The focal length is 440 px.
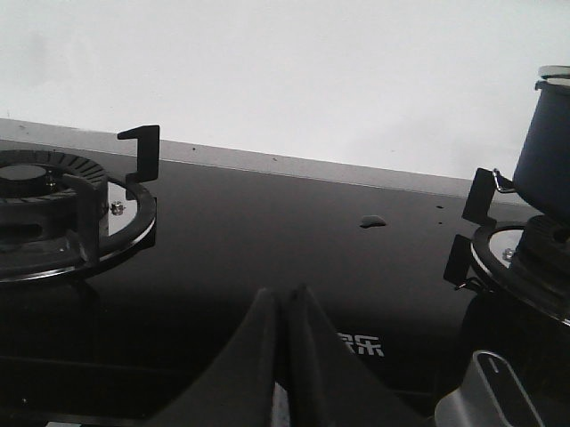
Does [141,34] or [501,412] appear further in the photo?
[141,34]

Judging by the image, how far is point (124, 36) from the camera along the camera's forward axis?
508mm

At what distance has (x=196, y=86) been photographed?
20.90 inches

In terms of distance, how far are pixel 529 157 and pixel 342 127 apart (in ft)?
0.887

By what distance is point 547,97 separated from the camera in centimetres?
29.8

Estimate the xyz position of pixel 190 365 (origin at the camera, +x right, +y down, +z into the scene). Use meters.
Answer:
(-0.046, 0.082, 0.213)

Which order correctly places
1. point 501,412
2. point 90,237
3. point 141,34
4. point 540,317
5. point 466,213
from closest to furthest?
point 501,412 → point 90,237 → point 540,317 → point 466,213 → point 141,34

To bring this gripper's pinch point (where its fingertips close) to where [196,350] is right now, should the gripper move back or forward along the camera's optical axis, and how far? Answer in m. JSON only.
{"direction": "forward", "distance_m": 0.106}

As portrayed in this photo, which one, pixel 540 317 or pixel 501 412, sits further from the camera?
pixel 540 317

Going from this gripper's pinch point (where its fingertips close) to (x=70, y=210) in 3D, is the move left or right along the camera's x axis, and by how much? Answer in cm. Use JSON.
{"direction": "left", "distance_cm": 13.7}

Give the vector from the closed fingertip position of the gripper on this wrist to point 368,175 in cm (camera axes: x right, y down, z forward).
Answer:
(10.3, -5.8, 42.7)

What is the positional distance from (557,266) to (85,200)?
316mm

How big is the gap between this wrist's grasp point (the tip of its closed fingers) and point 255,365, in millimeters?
40

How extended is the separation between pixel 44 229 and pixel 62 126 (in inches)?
12.21

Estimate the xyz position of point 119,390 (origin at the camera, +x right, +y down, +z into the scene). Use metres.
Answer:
(-0.073, 0.086, 0.195)

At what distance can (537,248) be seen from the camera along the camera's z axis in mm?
332

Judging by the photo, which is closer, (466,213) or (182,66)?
(466,213)

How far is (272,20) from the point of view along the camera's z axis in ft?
1.676

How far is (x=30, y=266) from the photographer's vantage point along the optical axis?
251 millimetres

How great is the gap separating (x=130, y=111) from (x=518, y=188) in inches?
16.91

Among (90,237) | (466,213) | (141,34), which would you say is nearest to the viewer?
(90,237)

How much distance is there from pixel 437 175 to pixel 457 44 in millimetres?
164

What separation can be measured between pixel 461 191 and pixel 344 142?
0.155m

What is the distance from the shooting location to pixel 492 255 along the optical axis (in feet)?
1.134

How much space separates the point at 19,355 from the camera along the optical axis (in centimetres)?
20.6

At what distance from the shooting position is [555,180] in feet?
0.954

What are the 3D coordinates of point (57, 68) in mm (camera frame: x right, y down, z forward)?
(-266, -149, 517)
